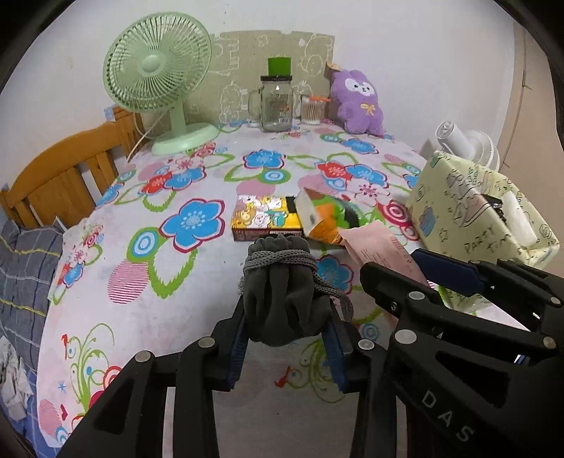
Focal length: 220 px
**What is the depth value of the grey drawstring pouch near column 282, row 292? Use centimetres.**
9.9 centimetres

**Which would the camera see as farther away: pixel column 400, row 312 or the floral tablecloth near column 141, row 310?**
the floral tablecloth near column 141, row 310

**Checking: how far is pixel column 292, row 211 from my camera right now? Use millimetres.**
216 millimetres

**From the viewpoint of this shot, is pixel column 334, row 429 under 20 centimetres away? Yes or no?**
yes

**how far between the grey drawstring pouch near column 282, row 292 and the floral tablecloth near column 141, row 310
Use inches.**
5.8 inches

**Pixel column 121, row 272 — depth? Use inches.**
7.3 inches

